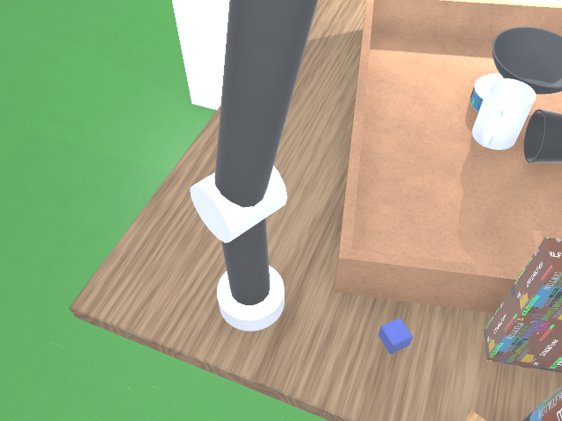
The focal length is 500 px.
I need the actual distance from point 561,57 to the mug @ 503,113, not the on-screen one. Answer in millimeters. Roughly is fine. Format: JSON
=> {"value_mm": 189}
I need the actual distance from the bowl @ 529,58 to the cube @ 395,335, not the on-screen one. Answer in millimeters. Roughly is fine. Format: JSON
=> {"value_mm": 547}
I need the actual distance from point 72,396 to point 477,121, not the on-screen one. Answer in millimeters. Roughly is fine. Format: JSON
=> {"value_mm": 1155}
